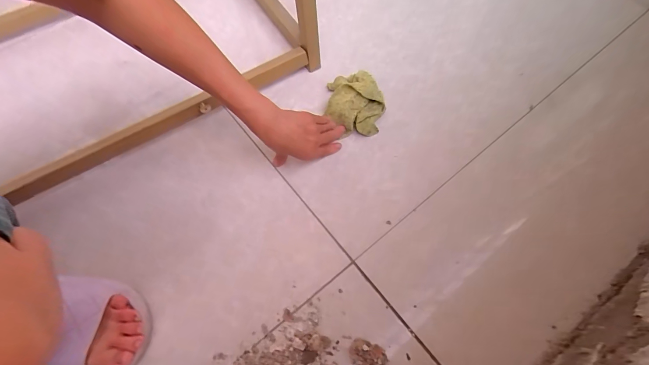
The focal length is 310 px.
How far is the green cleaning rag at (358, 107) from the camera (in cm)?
52.7
